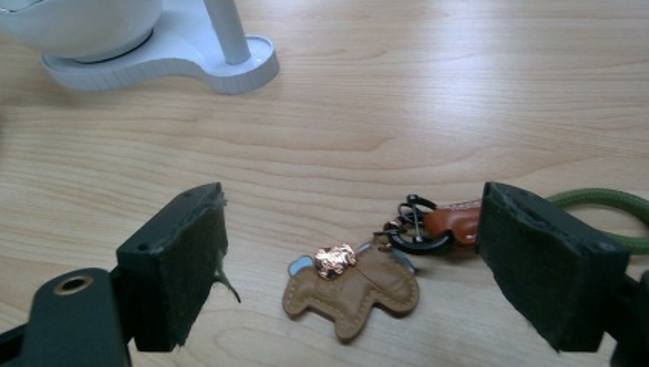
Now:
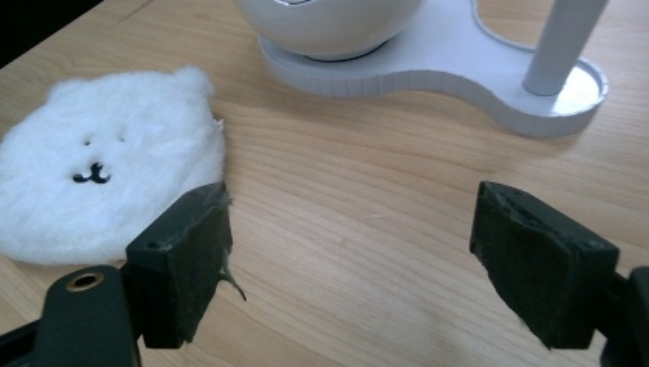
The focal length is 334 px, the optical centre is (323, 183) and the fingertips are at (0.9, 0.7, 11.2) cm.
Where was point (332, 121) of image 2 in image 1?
[93, 107]
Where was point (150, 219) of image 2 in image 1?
out of view
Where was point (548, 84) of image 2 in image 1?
[234, 55]
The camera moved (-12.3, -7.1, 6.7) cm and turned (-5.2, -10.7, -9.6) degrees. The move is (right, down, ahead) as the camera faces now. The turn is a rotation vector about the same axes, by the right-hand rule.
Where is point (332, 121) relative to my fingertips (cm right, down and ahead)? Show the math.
In image 1: (93, 107)
Lens distortion: small
Without the rotation = (93, 107) rotated by (5.2, 10.7, 9.6) degrees = (187, 53)
Disparity in x = 187 − 332 = -145 px
Pixels from centre = 187 − 323 = -136 px
Depth = (focal length × move right − pixels from centre × move ahead) / disparity = (334 × (-12.3) − (-136) × 6.7) / (-145) = (-4108.2 − (-911.2)) / (-145) = -3197 / (-145) = 22.0 cm
Right of the camera = (x − centre x) × depth / focal length = (332 − 323) × 22.0 / 334 = 0.6 cm
Down from the camera = (y − centre y) × depth / focal length = (121 − 183) × 22.0 / 334 = -4.1 cm
Offset = (right, down, depth) − fingertips = (0.6, -4.1, 22.0) − (0.9, 0.7, 11.2) = (-0.3, -4.8, 10.8) cm
Would the fingertips close on that exact spot? no
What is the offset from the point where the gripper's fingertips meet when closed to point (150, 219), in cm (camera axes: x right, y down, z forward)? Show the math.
In image 1: out of view, so can't triangulate
Estimated depth ≈ 17.0 cm
Right of the camera = (x − centre x) × depth / focal length = (150 − 323) × 17.0 / 334 = -8.8 cm
Down from the camera = (y − centre y) × depth / focal length = (219 − 183) × 17.0 / 334 = 1.8 cm
Offset = (right, down, depth) − fingertips = (-8.8, 1.8, 17.0) − (0.9, 0.7, 11.2) = (-9.7, 1.1, 5.8) cm
Would the fingertips close on that exact spot? no
